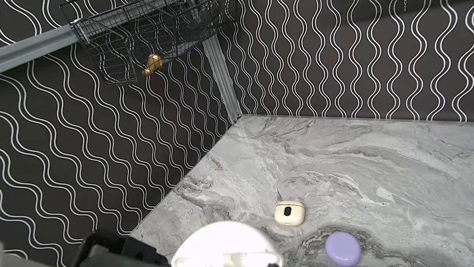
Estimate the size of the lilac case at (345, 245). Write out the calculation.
Actual span: about 4.8 cm
Endpoints: (336, 263), (351, 234)
Span in pixels = sqrt((351 - 336)^2 + (263 - 234)^2) = 33 px
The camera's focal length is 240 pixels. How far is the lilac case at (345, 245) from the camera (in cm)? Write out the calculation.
Distance = focal length * actual span / span in pixels = 240 * 4.8 / 33 = 34.9 cm
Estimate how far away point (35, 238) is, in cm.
46.4
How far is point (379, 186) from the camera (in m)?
0.440
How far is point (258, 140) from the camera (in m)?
0.690
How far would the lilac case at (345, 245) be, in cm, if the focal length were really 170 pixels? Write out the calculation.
Distance = focal length * actual span / span in pixels = 170 * 4.8 / 33 = 24.7 cm
